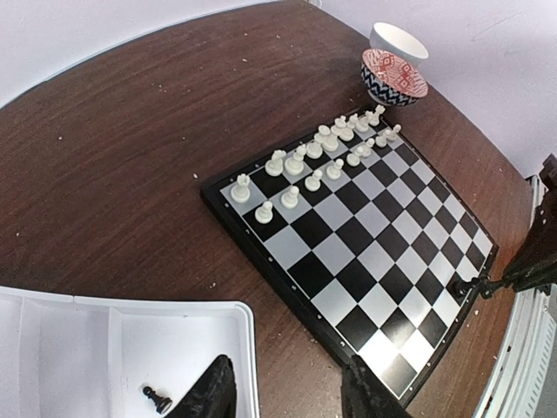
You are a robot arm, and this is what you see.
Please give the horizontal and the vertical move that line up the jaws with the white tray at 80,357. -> Left 16.9 centimetres, down 9.1 centimetres
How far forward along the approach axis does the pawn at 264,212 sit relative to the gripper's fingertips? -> Around 17.5 centimetres
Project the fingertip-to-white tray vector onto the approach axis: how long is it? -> Around 5.2 centimetres
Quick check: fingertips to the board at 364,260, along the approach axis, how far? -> Around 16.9 centimetres
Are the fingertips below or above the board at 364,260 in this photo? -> Below
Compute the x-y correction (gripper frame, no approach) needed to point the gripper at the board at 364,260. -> Right 7.2 centimetres, down 6.4 centimetres
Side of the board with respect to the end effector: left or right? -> Right
